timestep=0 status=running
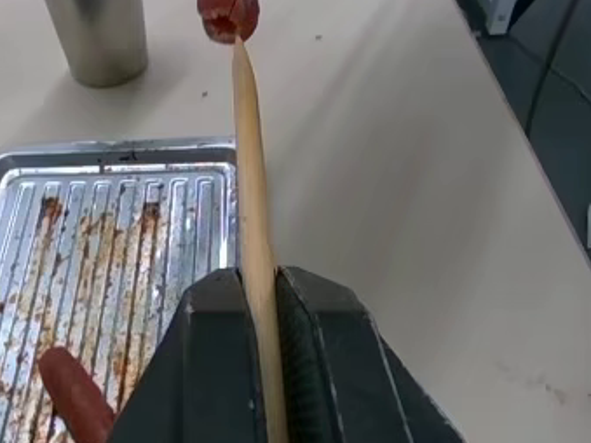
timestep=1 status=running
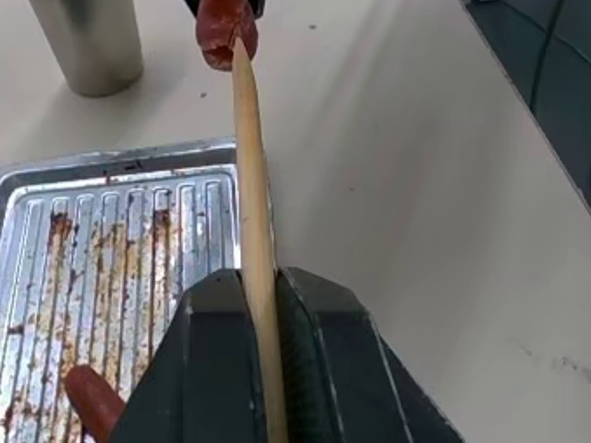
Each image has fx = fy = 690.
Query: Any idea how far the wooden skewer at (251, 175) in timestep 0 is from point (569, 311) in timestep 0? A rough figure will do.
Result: My estimate is 200 millimeters.
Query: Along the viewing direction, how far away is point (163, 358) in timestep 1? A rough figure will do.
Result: It's about 72 millimeters away.
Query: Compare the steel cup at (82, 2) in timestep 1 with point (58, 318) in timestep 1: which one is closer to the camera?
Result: Point (58, 318) in timestep 1 sits closer.
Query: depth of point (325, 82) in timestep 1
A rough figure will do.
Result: I'd say 376 millimeters.
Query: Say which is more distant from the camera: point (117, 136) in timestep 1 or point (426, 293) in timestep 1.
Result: Point (117, 136) in timestep 1.
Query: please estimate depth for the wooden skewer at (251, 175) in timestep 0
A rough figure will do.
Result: 121 millimeters or so.
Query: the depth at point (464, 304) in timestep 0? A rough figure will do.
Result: Roughly 282 millimeters from the viewpoint.
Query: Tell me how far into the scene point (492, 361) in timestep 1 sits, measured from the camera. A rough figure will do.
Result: Roughly 260 millimeters from the viewpoint.
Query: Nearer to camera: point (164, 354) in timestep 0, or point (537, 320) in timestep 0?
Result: The closer one is point (164, 354) in timestep 0.
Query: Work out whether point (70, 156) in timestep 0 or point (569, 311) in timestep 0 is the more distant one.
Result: Point (70, 156) in timestep 0 is further away.
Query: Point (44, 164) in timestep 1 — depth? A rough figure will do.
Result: It's 332 millimeters away.
